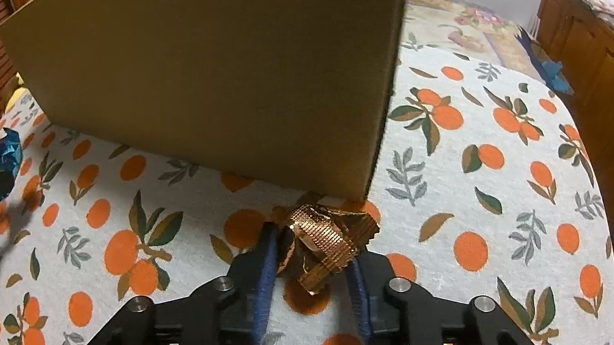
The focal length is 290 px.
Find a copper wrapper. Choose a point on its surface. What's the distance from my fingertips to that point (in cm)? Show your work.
Where the fingertips would meet: pixel (311, 235), depth ≈ 12.9 cm
Copper wrapper: pixel (328, 235), depth ≈ 10.0 cm
Forward = object depth - fingertip depth = 10.0 - 12.9 = -2.9 cm
Right of the fingertips ≈ 0.6 cm
Down from the fingertips ≈ -0.8 cm
Straight-line distance = sqrt(forward^2 + right^2 + down^2) = sqrt((-2.9)^2 + 0.6^2 + (-0.8)^2) = 3.1 cm
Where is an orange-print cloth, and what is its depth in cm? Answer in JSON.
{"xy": [485, 195], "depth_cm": 14.0}
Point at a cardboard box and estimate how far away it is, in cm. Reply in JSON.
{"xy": [241, 45], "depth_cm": 8.5}
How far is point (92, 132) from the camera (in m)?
0.177
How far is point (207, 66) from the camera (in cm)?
9.5
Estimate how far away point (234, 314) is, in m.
0.070
